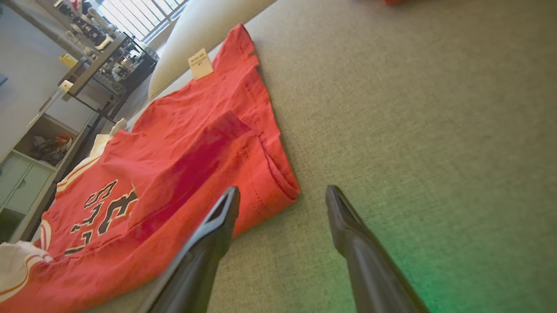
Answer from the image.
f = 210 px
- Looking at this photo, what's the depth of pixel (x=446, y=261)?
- about 0.081 m
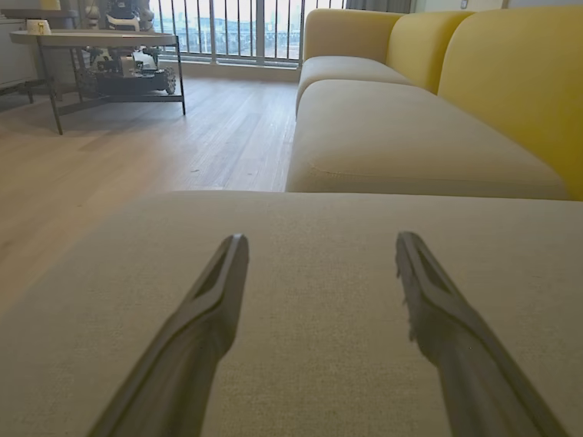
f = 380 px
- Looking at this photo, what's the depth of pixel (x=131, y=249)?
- about 0.403 m
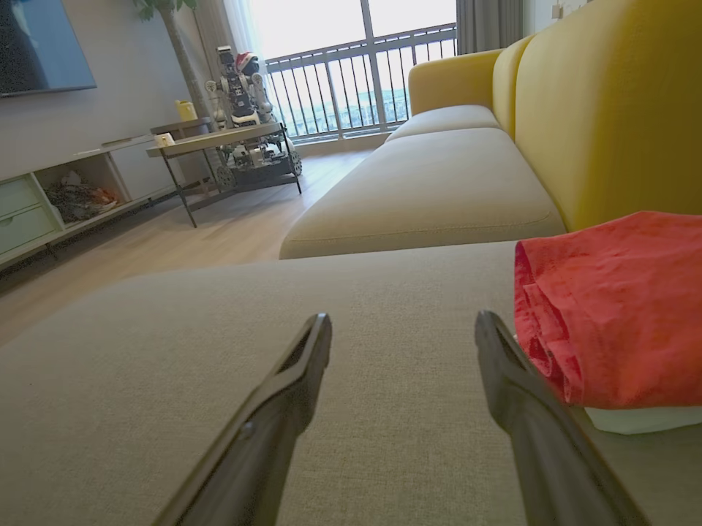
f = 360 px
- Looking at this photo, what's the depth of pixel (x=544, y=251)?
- about 0.256 m
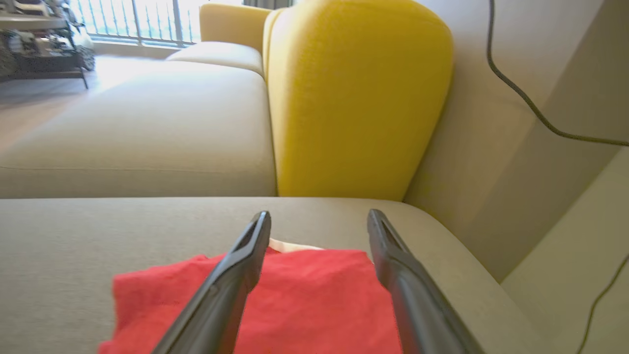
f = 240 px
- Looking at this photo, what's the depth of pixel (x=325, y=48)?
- about 0.399 m
